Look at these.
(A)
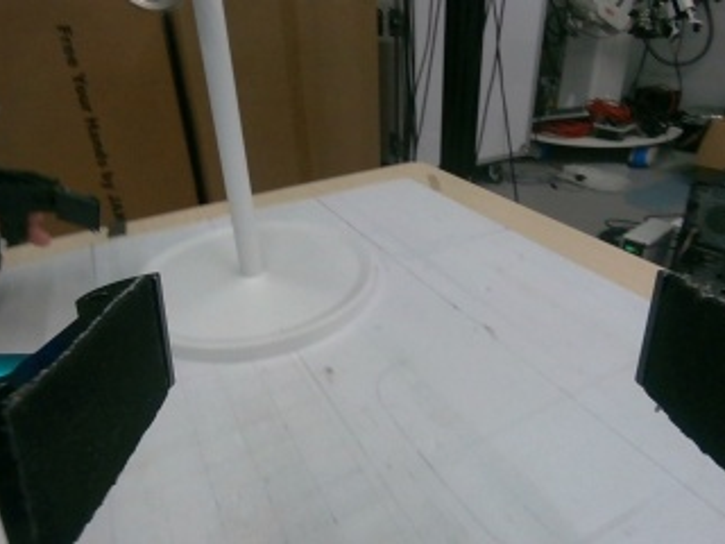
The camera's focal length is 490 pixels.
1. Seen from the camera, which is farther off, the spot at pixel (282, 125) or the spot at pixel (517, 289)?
the spot at pixel (282, 125)
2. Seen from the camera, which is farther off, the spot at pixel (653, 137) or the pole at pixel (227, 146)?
the spot at pixel (653, 137)
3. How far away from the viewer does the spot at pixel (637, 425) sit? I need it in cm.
around 27.1 centimeters
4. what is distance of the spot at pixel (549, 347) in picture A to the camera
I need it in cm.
around 33.3 centimeters
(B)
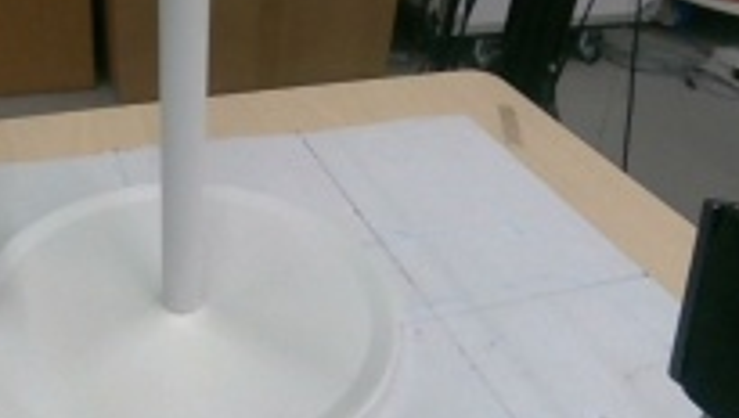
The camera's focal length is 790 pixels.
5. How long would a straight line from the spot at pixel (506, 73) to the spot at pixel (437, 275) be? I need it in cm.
around 112.4 centimeters
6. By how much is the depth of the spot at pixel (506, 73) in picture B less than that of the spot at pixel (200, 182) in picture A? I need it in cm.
43.8 centimeters
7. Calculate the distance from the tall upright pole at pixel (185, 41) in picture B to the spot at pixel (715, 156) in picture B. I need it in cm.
around 200.4 centimeters
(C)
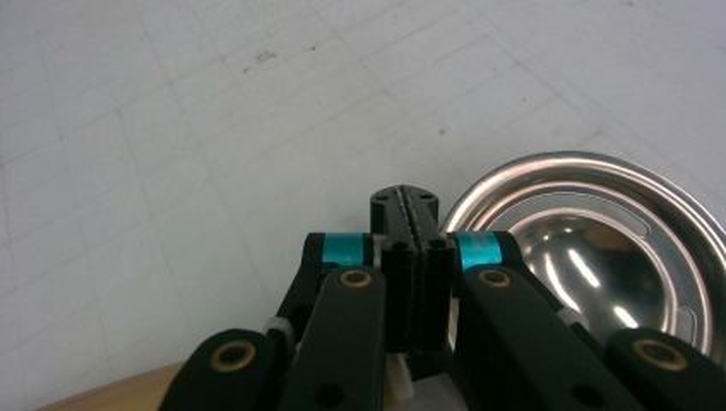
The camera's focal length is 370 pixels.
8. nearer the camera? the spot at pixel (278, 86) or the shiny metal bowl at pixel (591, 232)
the shiny metal bowl at pixel (591, 232)
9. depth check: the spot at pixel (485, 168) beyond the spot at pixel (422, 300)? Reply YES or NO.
YES
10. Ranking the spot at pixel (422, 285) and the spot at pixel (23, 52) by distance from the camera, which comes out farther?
the spot at pixel (23, 52)
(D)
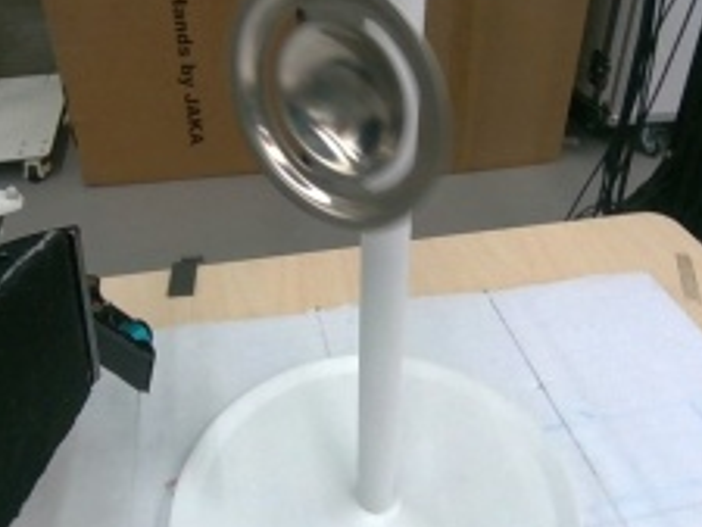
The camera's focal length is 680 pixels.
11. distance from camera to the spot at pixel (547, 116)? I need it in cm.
around 198.7 centimeters
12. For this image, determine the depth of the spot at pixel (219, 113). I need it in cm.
around 187.5 centimeters
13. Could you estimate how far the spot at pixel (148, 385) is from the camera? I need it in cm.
around 34.8 centimeters
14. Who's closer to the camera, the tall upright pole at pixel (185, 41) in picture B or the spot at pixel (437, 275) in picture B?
the tall upright pole at pixel (185, 41) in picture B
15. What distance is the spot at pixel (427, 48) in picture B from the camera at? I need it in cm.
around 227.9 centimeters
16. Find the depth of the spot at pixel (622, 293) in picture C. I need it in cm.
around 8.7 centimeters
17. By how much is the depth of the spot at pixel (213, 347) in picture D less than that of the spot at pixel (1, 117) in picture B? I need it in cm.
128.8 centimeters
